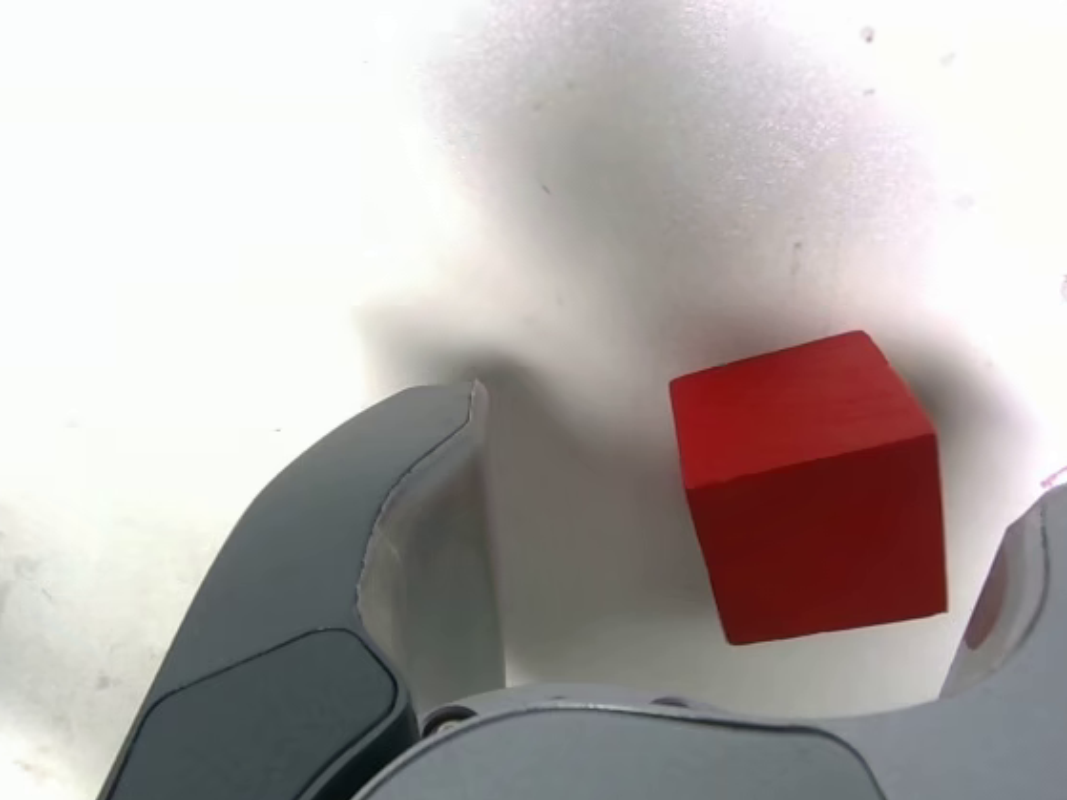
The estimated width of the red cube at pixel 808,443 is 4 cm.
